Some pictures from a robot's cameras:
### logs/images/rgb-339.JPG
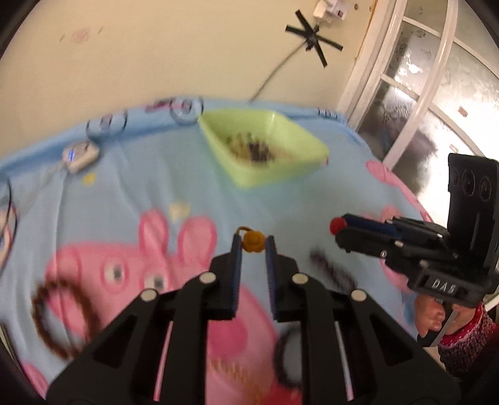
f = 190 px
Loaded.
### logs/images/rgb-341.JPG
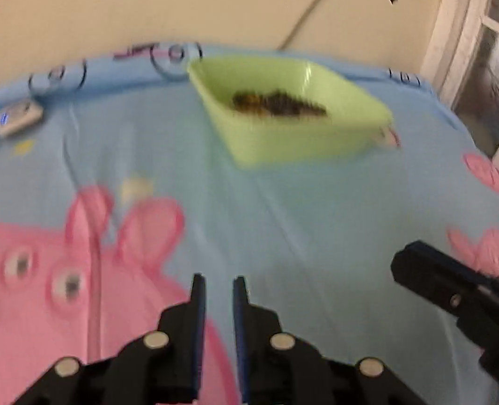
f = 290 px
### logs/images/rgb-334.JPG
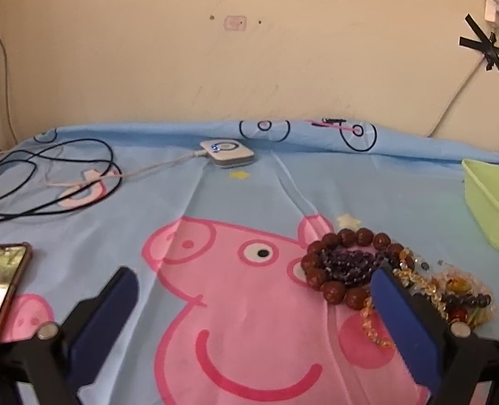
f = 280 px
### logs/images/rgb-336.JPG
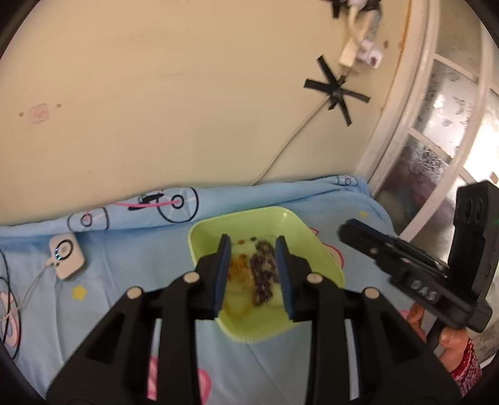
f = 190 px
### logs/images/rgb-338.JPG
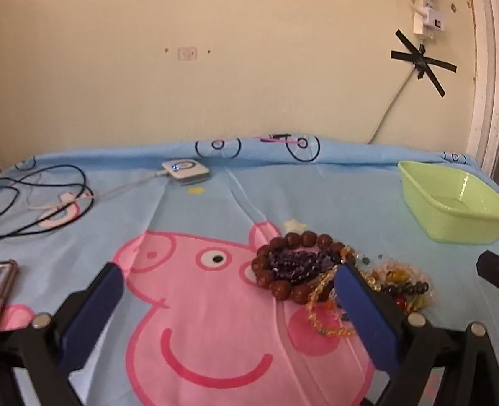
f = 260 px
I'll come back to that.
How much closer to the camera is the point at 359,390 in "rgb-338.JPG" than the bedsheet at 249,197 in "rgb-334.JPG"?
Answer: 0.195m
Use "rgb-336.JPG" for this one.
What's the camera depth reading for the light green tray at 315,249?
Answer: 0.272m
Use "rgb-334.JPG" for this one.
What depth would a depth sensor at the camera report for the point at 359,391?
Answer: 0.129m
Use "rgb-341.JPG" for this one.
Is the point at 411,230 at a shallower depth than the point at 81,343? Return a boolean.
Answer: False
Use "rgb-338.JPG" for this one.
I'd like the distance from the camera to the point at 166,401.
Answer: 0.117m
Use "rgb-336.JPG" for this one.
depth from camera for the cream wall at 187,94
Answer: 0.219m
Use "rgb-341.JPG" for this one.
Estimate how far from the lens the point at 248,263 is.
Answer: 0.173m
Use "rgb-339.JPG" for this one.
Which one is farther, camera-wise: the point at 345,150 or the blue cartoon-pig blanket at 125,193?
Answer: The point at 345,150
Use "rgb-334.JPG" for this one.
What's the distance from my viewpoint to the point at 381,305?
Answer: 0.097m
